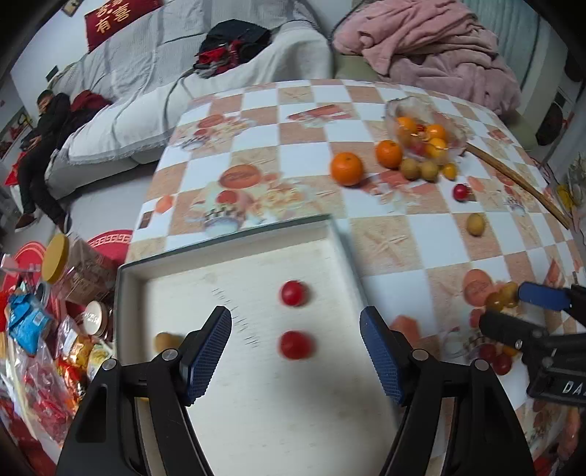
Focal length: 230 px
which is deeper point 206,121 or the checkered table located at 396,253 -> point 206,121
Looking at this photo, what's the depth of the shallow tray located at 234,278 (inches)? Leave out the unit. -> 8
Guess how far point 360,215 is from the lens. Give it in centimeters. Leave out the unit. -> 22
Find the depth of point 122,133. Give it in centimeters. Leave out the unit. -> 71
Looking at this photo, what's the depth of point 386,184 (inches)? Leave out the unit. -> 10
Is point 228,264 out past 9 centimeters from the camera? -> Yep.
